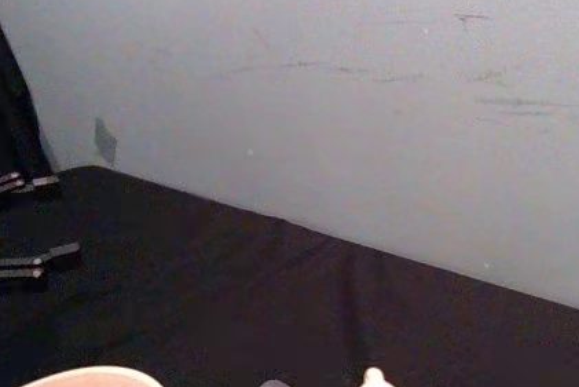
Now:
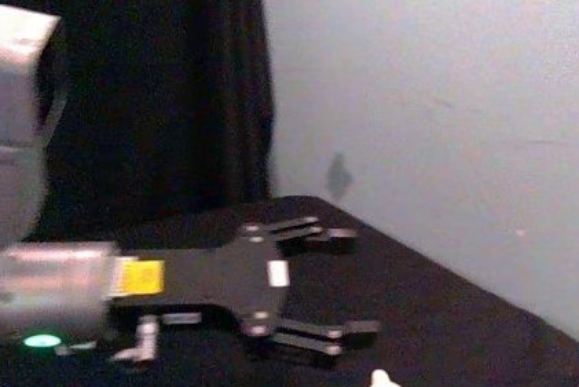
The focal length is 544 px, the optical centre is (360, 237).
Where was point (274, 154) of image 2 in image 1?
[43, 133]
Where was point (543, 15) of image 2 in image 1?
out of view
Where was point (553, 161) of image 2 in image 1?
[252, 85]
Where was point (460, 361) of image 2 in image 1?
[209, 268]
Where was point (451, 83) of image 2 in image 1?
[162, 31]
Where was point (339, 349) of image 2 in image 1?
[42, 271]
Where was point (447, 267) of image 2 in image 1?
[209, 199]
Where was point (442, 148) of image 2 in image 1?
[173, 92]
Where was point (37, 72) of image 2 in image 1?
out of view
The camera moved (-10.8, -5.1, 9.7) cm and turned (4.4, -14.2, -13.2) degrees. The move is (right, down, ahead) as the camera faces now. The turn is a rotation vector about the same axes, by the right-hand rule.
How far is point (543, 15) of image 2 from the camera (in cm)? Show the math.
Same point in image 1: out of view, so can't triangulate
Depth by eye ≈ 45.0 cm
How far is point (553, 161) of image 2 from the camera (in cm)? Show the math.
Same point in image 1: (252, 85)
Lens distortion: small
With the camera's turn undone = (252, 85) rotated by (-4.4, 14.2, 13.2) degrees = (419, 126)
Parallax in x = 419 - 553 = -134 px
Pixels from centre = 419 - 360 = 59 px
Depth = (focal length · move right - pixels from centre · move ahead) / parallax = (544 · (-10.8) - 59 · 9.7) / (-134) = (-5875.2 - 572.3) / (-134) = -6447.5 / (-134) = 48.1 cm
